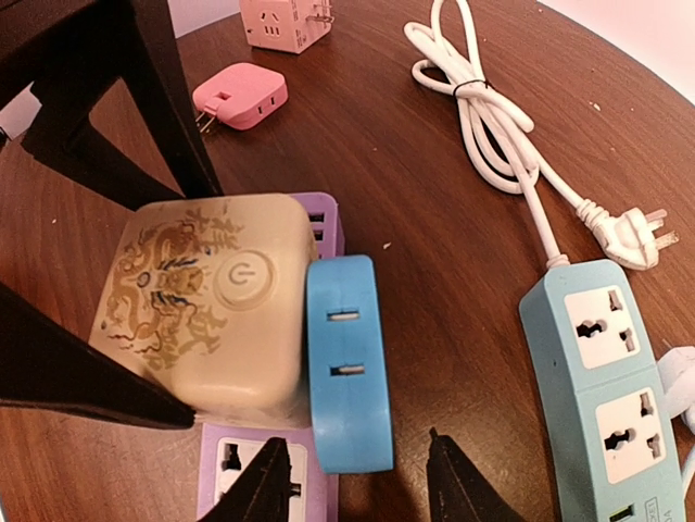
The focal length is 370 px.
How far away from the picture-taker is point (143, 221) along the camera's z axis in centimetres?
9.3

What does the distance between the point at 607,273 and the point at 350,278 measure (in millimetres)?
133

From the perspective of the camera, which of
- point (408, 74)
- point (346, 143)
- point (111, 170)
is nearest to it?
point (111, 170)

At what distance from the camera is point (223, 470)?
0.125 meters

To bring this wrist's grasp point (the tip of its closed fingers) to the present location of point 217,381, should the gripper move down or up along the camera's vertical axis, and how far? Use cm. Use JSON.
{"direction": "up", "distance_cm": 2.9}

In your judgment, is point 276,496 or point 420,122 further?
point 420,122

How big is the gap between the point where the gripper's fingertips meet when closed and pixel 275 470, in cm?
2.6

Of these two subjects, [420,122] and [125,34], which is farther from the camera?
[420,122]

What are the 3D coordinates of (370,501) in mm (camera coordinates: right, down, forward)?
(8, 102, 131)

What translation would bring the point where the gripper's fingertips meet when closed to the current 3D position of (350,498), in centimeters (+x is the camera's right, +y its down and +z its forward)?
(-0.3, 4.6, 4.0)

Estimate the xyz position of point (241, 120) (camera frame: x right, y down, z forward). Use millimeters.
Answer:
(-77, -96, 236)

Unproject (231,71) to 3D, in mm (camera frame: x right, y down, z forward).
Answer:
(-98, -151, 260)

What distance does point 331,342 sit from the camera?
0.079 metres

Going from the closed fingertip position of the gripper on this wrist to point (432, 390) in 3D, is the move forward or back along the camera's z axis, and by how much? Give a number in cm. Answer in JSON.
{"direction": "forward", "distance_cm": 6.2}

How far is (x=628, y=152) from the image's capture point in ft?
0.739

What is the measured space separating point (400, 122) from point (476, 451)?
20.5 cm

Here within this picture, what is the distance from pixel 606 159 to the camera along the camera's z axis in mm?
221

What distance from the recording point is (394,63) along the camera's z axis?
280 mm

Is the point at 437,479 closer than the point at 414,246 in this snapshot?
Yes

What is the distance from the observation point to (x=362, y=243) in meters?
0.193

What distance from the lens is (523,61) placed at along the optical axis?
28.5cm

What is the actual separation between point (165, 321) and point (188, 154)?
0.151ft

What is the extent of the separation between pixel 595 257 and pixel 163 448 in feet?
0.825

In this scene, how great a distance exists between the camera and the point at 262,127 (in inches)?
9.64

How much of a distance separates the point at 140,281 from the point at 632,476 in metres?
0.185

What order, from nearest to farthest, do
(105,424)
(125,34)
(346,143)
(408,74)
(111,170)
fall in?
(125,34) → (111,170) → (105,424) → (346,143) → (408,74)

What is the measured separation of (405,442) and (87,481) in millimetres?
165
